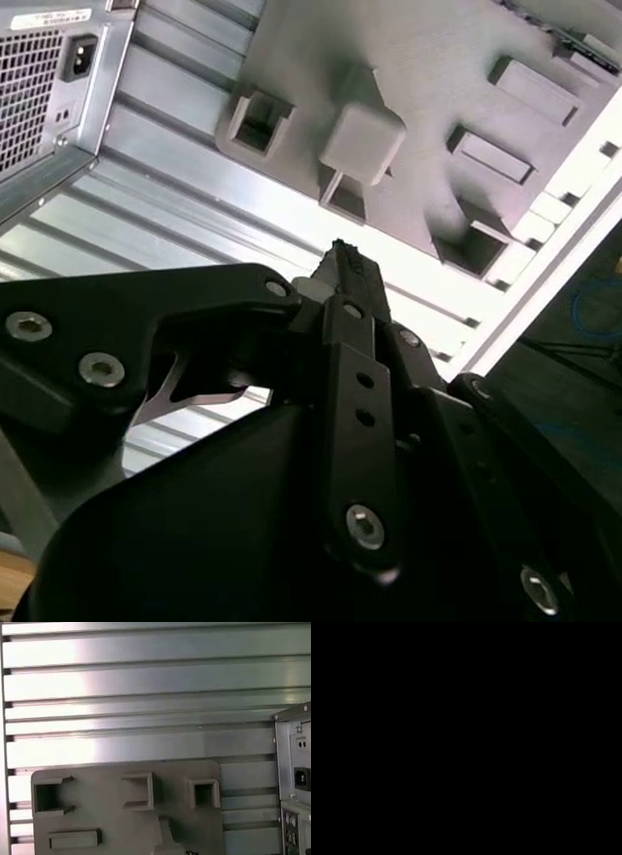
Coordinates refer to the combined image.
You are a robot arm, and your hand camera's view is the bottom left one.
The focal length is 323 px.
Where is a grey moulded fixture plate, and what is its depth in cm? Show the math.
Position in the image: (128, 825)
Endpoints: (34, 846), (223, 832)
Apparent size = √((223 - 34)² + (846 - 832)²) = 190 px
Real size ≈ 21.8 cm
Distance = focal length × real size / apparent size = 323 × 21.8 / 190 = 37.1 cm
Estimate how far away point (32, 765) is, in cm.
37.7
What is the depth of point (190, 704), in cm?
38.3
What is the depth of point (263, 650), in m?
0.387
